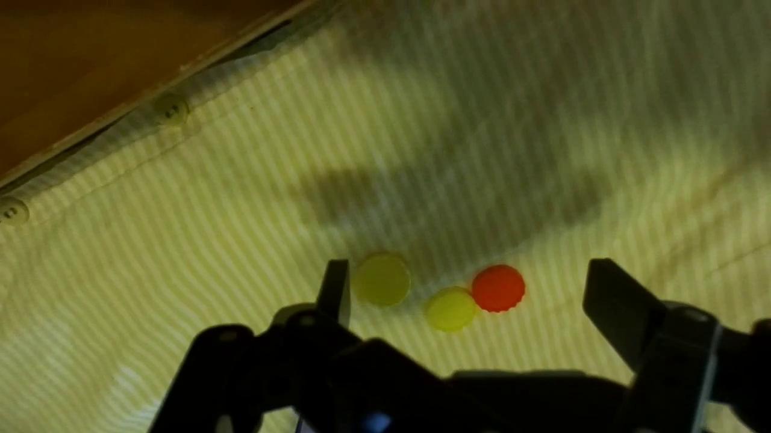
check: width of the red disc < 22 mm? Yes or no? no
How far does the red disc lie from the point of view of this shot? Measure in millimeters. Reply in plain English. Looks like 266 mm.
